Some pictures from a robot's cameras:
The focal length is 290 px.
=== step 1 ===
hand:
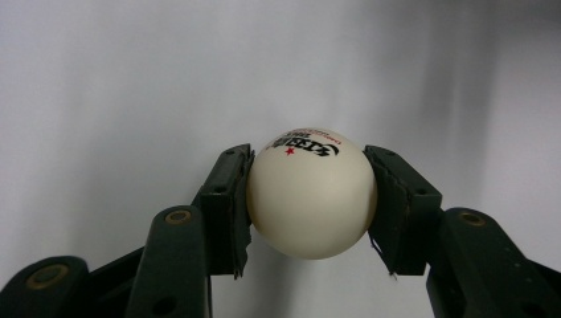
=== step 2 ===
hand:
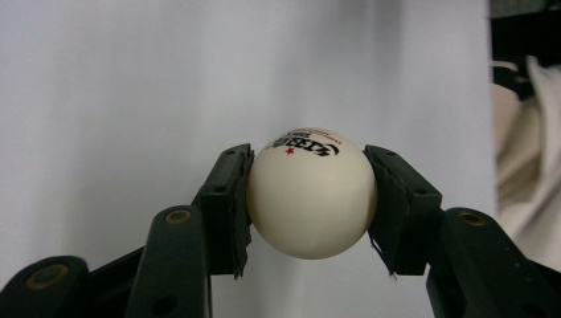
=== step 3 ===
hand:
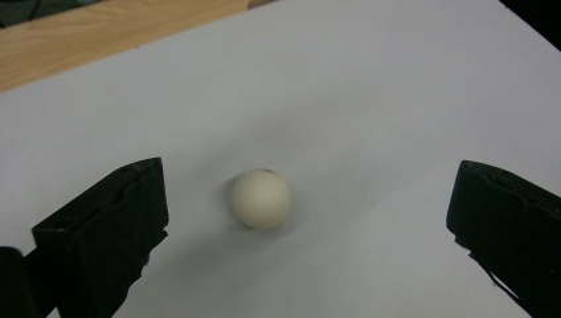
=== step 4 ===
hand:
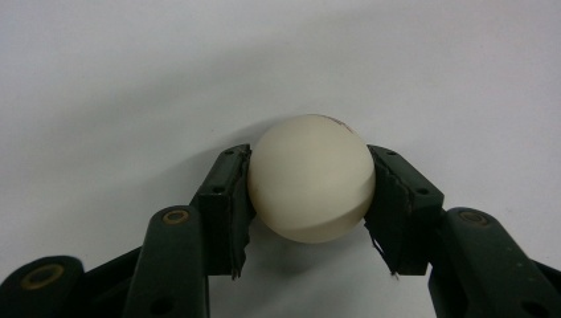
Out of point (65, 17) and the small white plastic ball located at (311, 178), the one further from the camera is point (65, 17).
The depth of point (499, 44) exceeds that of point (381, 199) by 2.1 inches.
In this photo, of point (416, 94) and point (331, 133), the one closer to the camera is point (331, 133).
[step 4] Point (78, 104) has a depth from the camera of 4.3 inches.
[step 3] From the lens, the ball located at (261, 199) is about 7.1 inches away.
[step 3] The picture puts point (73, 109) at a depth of 9.0 inches.
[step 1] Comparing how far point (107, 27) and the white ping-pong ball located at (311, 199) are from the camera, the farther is point (107, 27).
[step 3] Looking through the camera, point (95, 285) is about 2.4 inches away.
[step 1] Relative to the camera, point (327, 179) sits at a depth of 2.5 inches.
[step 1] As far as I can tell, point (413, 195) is 2.5 inches from the camera.
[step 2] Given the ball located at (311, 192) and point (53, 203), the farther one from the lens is point (53, 203).
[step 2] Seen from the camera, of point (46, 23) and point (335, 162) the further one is point (46, 23).
